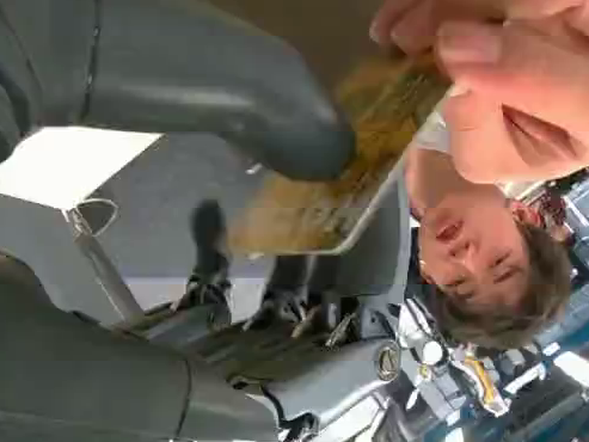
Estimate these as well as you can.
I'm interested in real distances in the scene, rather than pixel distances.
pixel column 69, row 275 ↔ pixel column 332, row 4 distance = 1.444 metres
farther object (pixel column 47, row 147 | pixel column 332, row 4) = pixel column 47, row 147
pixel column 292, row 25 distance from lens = 0.379 metres
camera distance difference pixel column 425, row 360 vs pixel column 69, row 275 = 0.407 metres
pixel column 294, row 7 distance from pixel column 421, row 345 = 1.837 metres
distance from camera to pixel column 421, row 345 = 2.021 metres
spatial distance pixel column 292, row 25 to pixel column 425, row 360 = 1.849 metres
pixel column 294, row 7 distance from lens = 0.384 metres
